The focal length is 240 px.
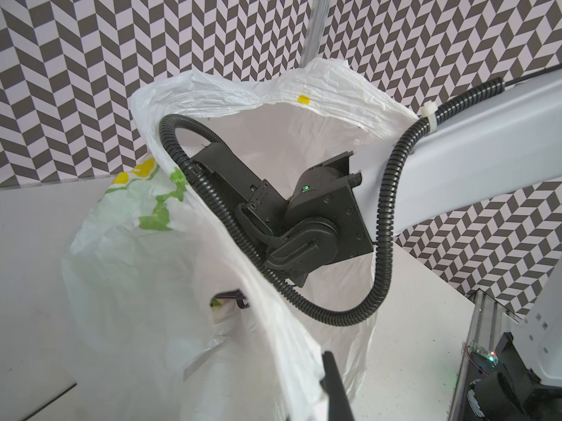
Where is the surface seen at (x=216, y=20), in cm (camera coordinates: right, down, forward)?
(-12.5, -36.4, 54.3)

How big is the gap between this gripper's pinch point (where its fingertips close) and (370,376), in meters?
0.310

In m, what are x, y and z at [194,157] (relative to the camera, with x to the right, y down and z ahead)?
(-0.057, -0.033, 0.175)

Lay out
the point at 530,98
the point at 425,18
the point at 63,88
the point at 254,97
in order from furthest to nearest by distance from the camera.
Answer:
the point at 425,18 > the point at 63,88 > the point at 254,97 > the point at 530,98

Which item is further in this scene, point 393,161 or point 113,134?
point 113,134

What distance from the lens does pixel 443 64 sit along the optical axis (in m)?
0.506

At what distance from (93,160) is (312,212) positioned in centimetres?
53.0

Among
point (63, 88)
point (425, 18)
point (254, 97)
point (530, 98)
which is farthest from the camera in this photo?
point (425, 18)

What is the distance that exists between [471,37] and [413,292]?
20.27 inches

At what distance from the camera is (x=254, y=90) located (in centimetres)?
21.3

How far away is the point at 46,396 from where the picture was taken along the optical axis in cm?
25.0

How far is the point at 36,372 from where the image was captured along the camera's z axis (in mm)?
264

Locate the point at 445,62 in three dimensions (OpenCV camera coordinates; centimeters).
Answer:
(36.7, -30.9, 50.3)

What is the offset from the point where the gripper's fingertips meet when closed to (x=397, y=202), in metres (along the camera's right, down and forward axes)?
(0.069, -0.063, 0.066)

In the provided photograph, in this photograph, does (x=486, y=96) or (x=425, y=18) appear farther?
(x=425, y=18)

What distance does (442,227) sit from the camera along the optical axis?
1.865 feet

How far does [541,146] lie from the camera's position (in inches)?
4.64

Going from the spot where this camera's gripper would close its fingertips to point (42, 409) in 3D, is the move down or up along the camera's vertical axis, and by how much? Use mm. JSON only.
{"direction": "down", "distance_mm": 117}

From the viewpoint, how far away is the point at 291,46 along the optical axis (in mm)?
689

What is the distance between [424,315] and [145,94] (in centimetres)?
52.7

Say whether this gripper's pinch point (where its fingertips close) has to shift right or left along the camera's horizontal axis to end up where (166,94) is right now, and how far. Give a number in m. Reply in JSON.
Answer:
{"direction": "left", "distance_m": 0.092}

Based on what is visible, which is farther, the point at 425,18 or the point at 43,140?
the point at 425,18

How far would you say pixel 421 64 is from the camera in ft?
1.759

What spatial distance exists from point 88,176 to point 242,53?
0.417 m

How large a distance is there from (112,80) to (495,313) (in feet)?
2.999

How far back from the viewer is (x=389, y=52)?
1.900 feet

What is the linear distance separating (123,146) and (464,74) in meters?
0.734
